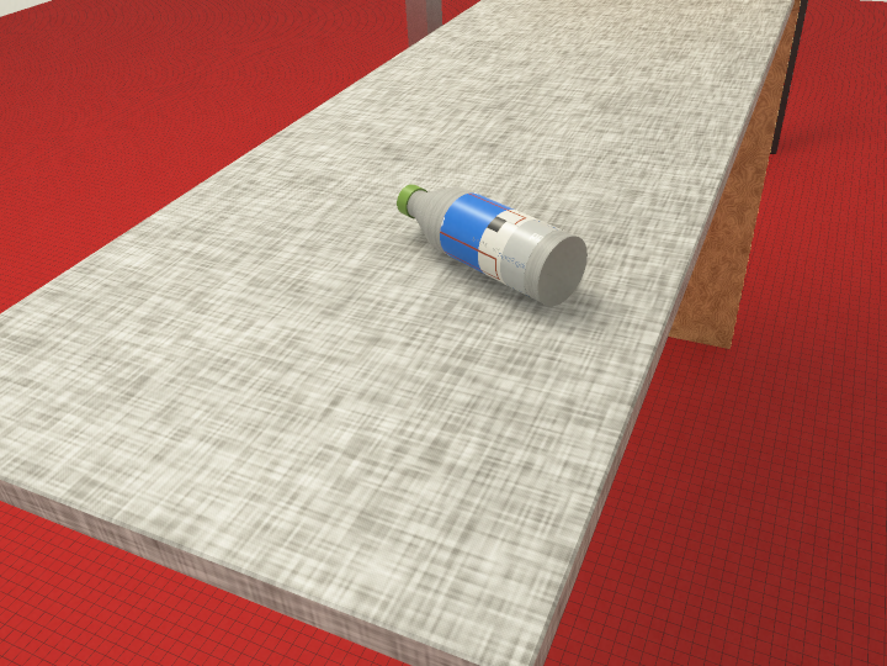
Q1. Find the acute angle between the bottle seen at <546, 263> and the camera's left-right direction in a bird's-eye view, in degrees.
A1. 48

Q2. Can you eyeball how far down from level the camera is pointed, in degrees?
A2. 36

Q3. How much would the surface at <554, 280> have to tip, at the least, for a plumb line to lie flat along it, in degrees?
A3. 0

